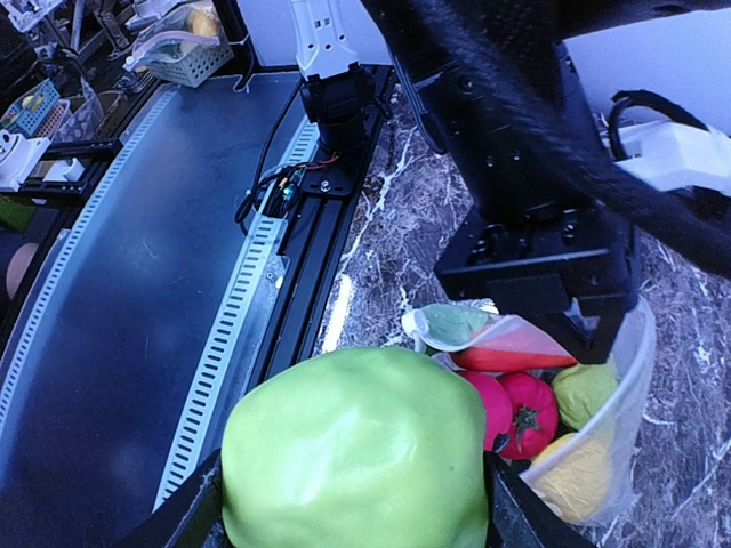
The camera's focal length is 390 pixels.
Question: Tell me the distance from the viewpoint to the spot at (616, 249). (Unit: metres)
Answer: 0.090 m

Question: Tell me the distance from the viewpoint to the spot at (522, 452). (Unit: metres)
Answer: 0.288 m

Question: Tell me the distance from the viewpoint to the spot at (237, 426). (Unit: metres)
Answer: 0.083 m

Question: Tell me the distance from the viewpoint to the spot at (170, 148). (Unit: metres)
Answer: 0.610 m

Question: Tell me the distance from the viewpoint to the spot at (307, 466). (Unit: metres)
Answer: 0.071 m

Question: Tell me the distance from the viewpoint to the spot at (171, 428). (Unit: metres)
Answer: 0.386 m

